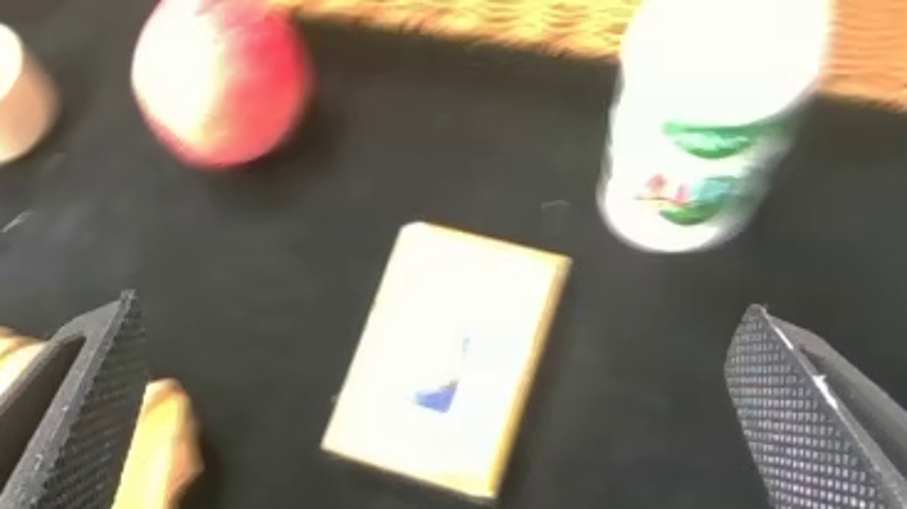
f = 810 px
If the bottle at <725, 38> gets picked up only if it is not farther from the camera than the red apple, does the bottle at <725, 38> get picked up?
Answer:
Yes
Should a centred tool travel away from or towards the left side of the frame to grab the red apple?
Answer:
Towards
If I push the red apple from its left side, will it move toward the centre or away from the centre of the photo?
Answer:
Toward the centre
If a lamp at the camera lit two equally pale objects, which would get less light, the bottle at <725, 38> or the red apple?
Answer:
The red apple
